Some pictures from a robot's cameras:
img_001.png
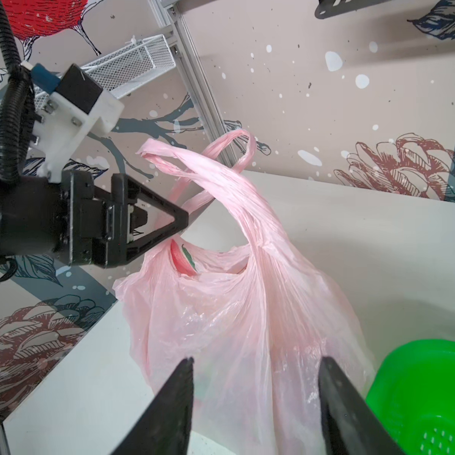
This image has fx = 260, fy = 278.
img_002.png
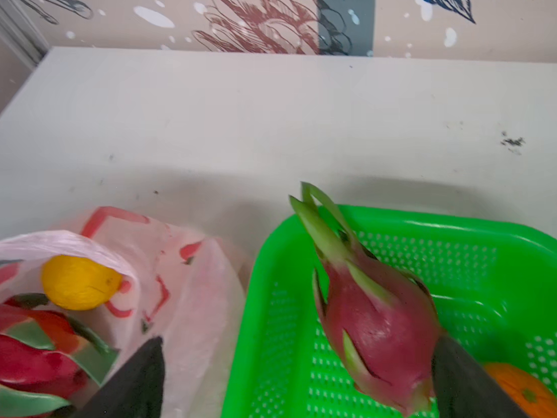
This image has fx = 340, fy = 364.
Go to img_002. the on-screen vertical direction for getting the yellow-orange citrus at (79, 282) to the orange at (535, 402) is down
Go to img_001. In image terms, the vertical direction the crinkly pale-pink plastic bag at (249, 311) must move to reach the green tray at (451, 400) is down.
